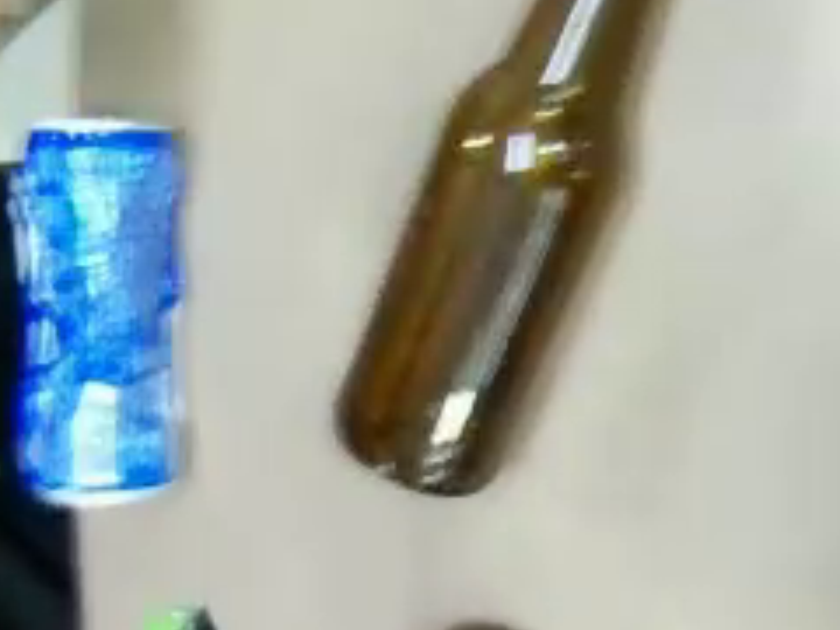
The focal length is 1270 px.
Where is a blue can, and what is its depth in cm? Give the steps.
Location: (96, 309)
Edge pixels: (19, 313), (180, 313)
Apparent size = 180 - 19 = 161 px
Actual size ≈ 5.5 cm
Distance from the camera = focal length * actual size / apparent size = 1270 * 5.5 / 161 = 43.4 cm
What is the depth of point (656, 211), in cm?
37.1
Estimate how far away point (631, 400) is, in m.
0.379
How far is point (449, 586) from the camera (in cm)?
40.8
